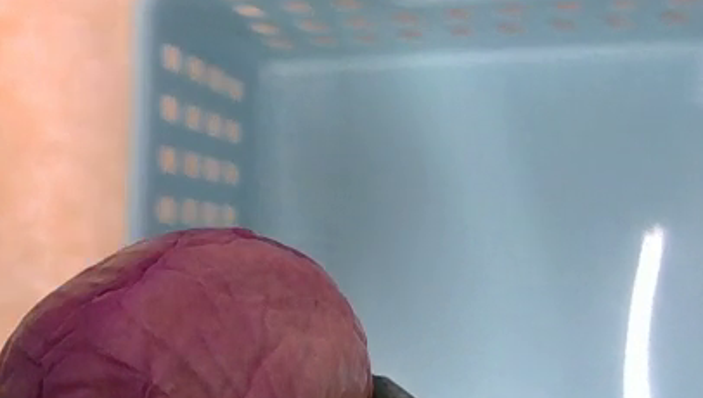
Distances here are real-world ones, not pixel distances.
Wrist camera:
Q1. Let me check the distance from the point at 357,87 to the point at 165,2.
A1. 8.8 cm

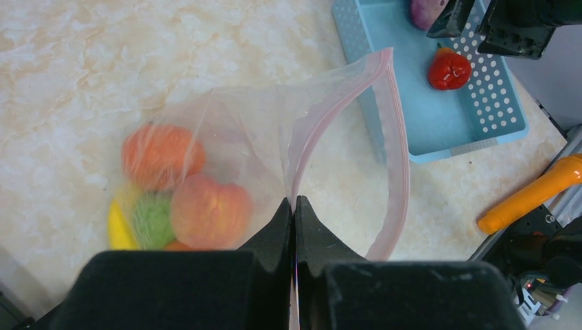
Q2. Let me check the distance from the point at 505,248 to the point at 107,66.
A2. 63.2 cm

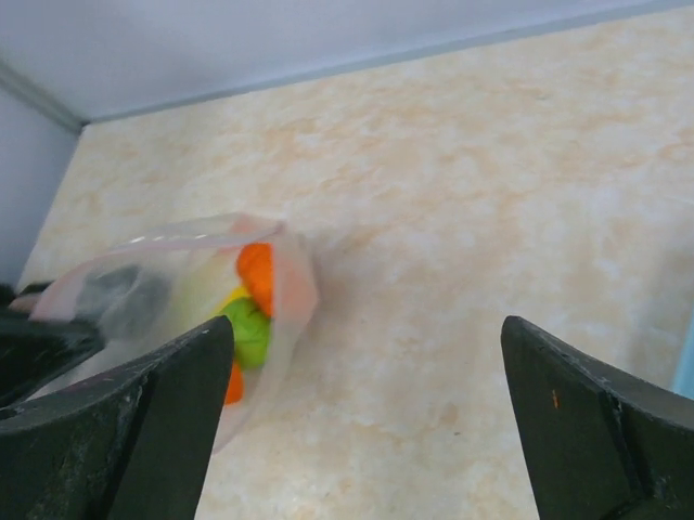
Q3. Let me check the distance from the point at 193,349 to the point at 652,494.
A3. 9.9 cm

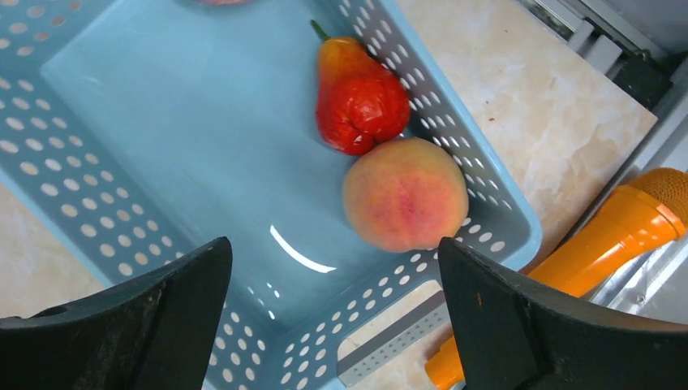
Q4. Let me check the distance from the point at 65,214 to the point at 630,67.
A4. 40.7 cm

